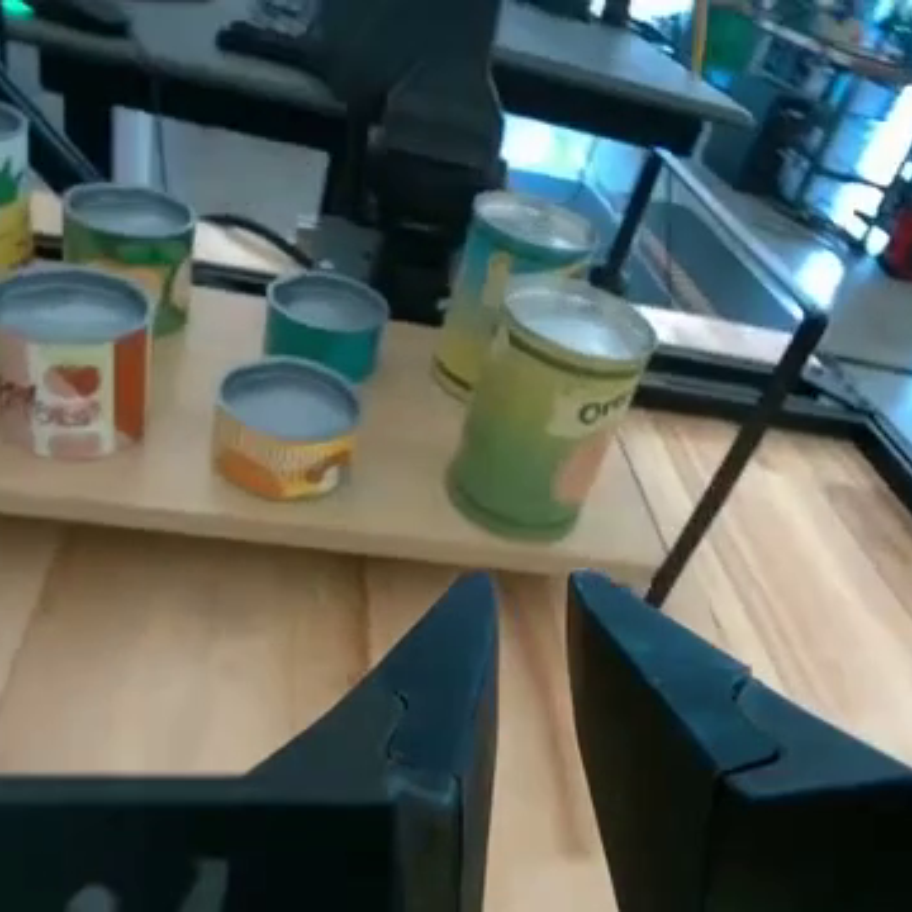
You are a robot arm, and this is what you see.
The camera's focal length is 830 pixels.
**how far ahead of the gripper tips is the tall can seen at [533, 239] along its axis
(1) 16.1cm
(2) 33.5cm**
(2)

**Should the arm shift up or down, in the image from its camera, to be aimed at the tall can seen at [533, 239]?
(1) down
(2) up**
(2)

